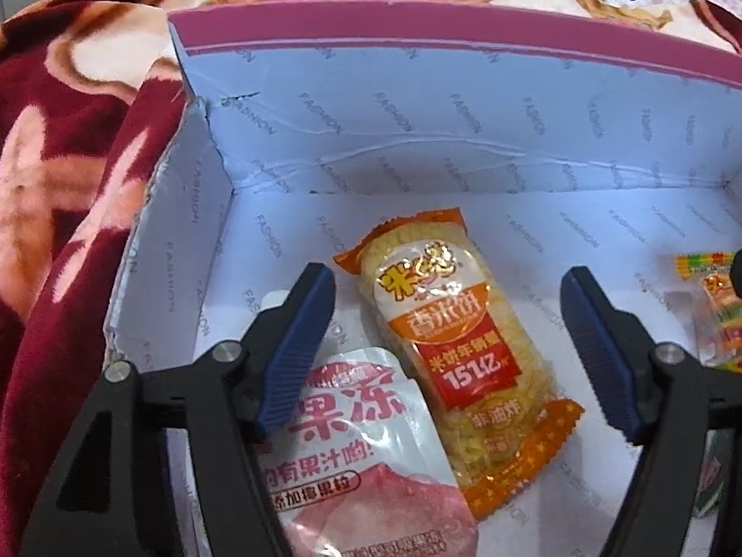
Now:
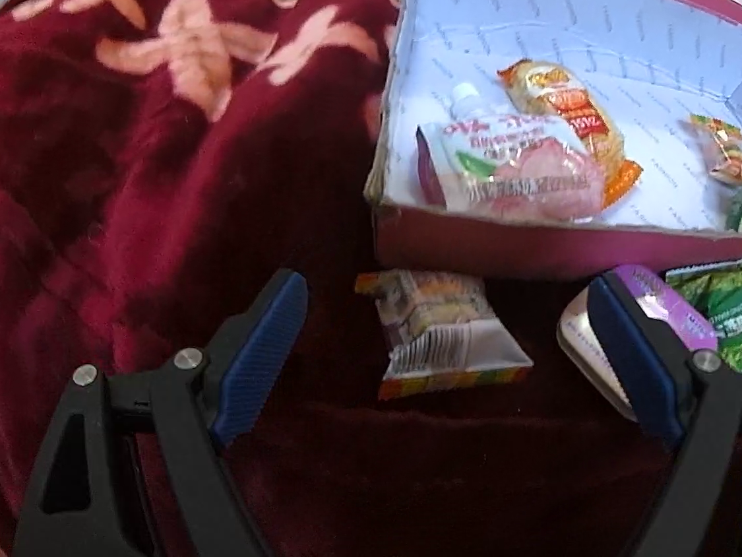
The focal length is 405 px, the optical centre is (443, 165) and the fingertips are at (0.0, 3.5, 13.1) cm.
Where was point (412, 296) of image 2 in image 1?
out of view
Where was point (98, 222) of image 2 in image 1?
out of view
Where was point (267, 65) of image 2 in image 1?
[76, 234]
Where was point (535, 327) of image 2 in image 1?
out of view
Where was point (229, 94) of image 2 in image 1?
[46, 278]
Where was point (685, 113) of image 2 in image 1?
[668, 239]
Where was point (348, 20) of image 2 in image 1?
[140, 172]
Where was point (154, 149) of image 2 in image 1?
out of view
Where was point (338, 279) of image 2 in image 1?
out of view
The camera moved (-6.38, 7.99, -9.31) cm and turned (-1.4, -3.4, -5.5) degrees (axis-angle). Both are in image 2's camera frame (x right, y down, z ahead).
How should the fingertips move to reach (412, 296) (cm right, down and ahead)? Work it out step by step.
In image 1: out of view, so can't triangulate
Estimated depth: about 12.1 cm
Right of the camera: about -1.0 cm
Down from the camera: about 4.1 cm
Offset = (right, down, depth) - fingertips = (-1.0, 4.1, 12.1) - (0.0, 3.5, 13.1) = (-1.0, 0.6, -1.0) cm
Between the fingers? yes
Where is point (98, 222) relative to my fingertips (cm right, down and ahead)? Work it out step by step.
In image 1: out of view, so can't triangulate
Estimated depth: about 14.3 cm
Right of the camera: about -17.0 cm
Down from the camera: about 2.8 cm
Offset = (right, down, depth) - fingertips = (-17.0, 2.8, 14.3) - (0.0, 3.5, 13.1) = (-17.0, -0.7, 1.2) cm
Between the fingers? no
